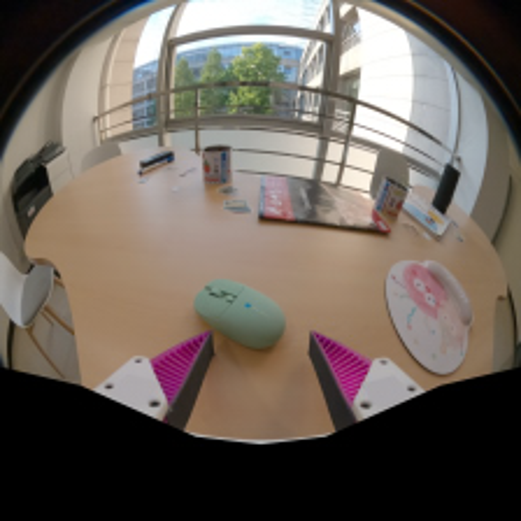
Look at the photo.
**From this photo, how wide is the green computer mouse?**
about 5.5 centimeters

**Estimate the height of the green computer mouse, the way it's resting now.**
about 3.2 centimeters

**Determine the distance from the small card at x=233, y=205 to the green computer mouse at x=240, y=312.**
about 25.7 centimeters

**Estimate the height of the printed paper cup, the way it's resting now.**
about 8.2 centimeters

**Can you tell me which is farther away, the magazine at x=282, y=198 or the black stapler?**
the black stapler

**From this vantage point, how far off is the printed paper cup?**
about 43.6 centimeters

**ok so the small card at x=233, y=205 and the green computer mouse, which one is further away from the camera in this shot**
the small card

